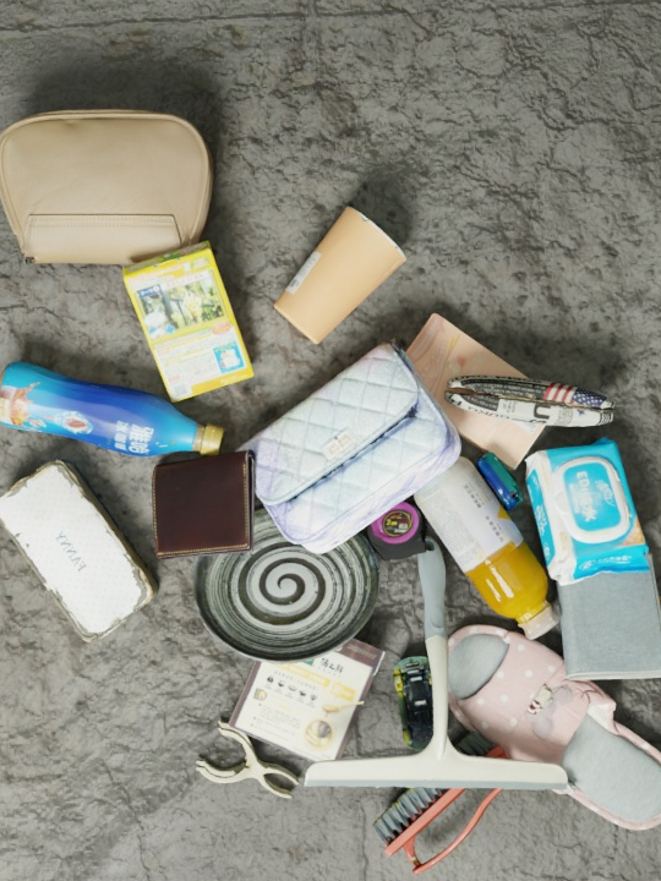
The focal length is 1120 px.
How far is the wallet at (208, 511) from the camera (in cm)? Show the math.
Edges: (203, 455), (202, 554)
Real size ≈ 9.6 cm
Apparent size = √((203 − 202)² + (554 − 455)²) = 99 px
Depth = focal length × real size / apparent size = 1120 × 9.6 / 99 = 108.6 cm
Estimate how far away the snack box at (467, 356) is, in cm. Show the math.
Edges: (407, 347), (539, 438)
Real size ≈ 16.0 cm
Apparent size = √((539 − 407)² + (438 − 347)²) = 160 px
Depth = focal length × real size / apparent size = 1120 × 16.0 / 160 = 112.0 cm
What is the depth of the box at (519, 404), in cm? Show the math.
Edges: (445, 390), (614, 414)
Real size ≈ 16.4 cm
Apparent size = √((614 − 445)² + (414 − 390)²) = 171 px
Depth = focal length × real size / apparent size = 1120 × 16.4 / 171 = 107.4 cm
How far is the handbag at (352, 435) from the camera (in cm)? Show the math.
Edges: (267, 510), (431, 395)
Real size ≈ 19.1 cm
Apparent size = √((431 − 267)² + (510 − 395)²) = 200 px
Depth = focal length × real size / apparent size = 1120 × 19.1 / 200 = 107.0 cm
